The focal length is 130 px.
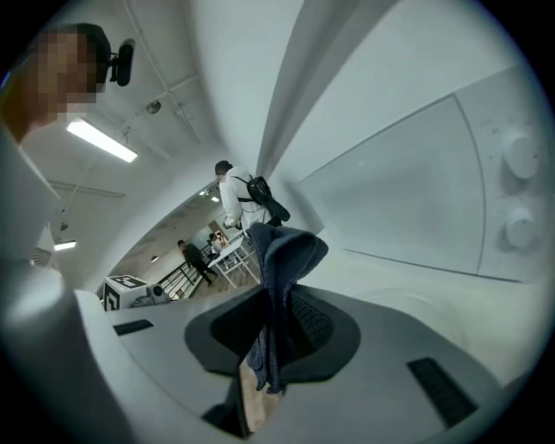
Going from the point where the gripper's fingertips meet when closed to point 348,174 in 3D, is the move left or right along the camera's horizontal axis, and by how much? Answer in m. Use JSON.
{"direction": "right", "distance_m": 0.133}

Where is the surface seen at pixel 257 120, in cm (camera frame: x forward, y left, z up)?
(83.5, 14.3, 74.8)

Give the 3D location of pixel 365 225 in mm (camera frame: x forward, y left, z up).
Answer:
(243, -184, -11)

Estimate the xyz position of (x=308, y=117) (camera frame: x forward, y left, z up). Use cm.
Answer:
(66.0, -18.8, 61.9)

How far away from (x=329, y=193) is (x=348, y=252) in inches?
8.28

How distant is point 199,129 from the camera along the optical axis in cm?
217.3

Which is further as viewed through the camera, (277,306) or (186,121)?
(186,121)

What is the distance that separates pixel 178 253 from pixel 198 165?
12.415ft

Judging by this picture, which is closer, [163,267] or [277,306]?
[277,306]

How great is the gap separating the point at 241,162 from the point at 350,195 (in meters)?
2.355

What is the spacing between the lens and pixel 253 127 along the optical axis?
96.2 centimetres

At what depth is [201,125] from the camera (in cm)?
211.3

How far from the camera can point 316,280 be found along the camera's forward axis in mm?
353

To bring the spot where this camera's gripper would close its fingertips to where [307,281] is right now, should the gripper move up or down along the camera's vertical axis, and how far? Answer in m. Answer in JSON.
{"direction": "down", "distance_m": 0.136}

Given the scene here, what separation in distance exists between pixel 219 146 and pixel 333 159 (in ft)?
10.946

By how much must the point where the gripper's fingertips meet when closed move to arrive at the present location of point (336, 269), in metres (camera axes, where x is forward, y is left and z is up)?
(0.239, -0.177, -0.089)

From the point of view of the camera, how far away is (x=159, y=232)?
13.827ft

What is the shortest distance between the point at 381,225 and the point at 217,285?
140.29 inches

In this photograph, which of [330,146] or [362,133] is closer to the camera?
[362,133]

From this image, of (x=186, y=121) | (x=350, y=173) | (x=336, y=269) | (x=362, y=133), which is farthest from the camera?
(x=186, y=121)

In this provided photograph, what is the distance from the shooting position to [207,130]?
2356 mm

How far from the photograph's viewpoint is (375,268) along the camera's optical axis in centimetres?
25.7

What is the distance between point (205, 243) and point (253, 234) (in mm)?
5210

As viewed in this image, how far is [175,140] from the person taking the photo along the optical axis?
7.109ft

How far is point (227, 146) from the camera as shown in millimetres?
2317

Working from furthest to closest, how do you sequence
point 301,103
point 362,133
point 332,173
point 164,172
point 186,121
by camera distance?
point 164,172 > point 186,121 > point 301,103 > point 362,133 > point 332,173

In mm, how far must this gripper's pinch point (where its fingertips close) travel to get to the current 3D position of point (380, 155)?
207
